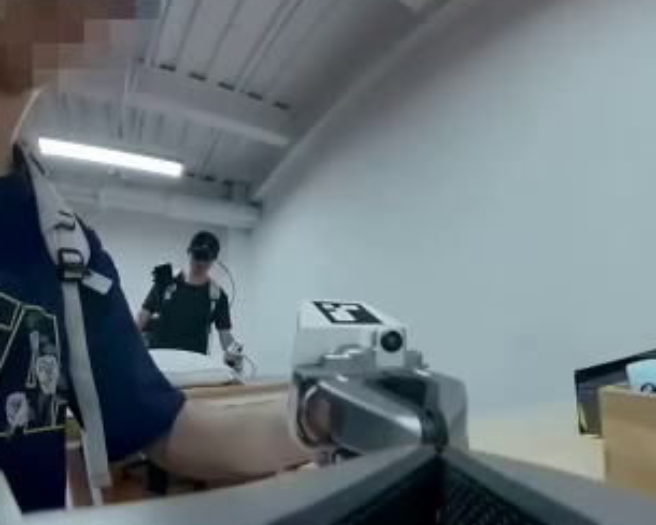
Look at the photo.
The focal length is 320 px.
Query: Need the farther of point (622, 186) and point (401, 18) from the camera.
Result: Looks like point (401, 18).
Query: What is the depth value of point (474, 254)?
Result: I'd estimate 1.42 m.
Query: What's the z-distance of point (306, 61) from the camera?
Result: Approximately 2.74 m.
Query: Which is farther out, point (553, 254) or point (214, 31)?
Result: Point (214, 31) lies farther out.
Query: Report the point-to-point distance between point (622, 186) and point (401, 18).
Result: Close to 2.01 m.
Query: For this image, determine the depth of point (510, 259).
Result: Roughly 1.25 m from the viewpoint.
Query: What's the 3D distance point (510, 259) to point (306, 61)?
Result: Best guess: 2.53 m.
